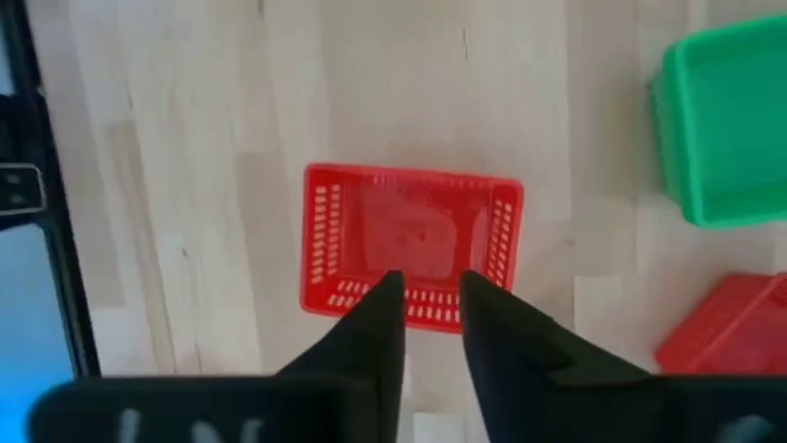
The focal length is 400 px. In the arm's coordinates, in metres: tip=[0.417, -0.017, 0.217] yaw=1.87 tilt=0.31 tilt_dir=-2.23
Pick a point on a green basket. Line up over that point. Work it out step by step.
Green basket: pixel (719, 84)
Going straight down, the gripper lands at: (455, 216)
Gap right in the image ≈ 0.178 m
Gap up in the image ≈ 0.094 m
Image right, in the arm's axes = (cos(yaw), sin(yaw)) = (cos(1.87), sin(1.87)) = (-0.295, 0.956)
Image up, in the arm's axes = (-sin(yaw), cos(yaw)) = (-0.956, -0.295)
Move = gap right × image right + gap up × image up = 0.178 × (-0.295, 0.956) + 0.094 × (-0.956, -0.295) = (-0.142, 0.142) m
Goal = tip + move = (0.417, -0.017) + (-0.142, 0.142) = (0.275, 0.125) m
Distance to move = √((-0.142)² + 0.142²) = 0.201 m
Lined up before the move (within 0.02 m)? 0.201 ≥ 0.02, so no
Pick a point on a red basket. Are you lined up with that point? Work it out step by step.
Red basket: pixel (424, 223)
Going straight down, the gripper lands at: (455, 216)
Gap right in the image ≈ -0.025 m
Gap up in the image ≈ -0.006 m
Image right, in the arm's axes = (cos(yaw), sin(yaw)) = (cos(1.87), sin(1.87)) = (-0.295, 0.956)
Image up, in the arm's axes = (-sin(yaw), cos(yaw)) = (-0.956, -0.295)
Move = gap right × image right + gap up × image up = -0.025 × (-0.295, 0.956) + (-0.006) × (-0.956, -0.295) = (0.013, -0.022) m
Goal = tip + move = (0.417, -0.017) + (0.013, -0.022) = (0.430, -0.039) m
Distance to move = √(0.013² + (-0.022)²) = 0.026 m
Lined up (within 0.02 m)? 0.026 ≥ 0.02, so no
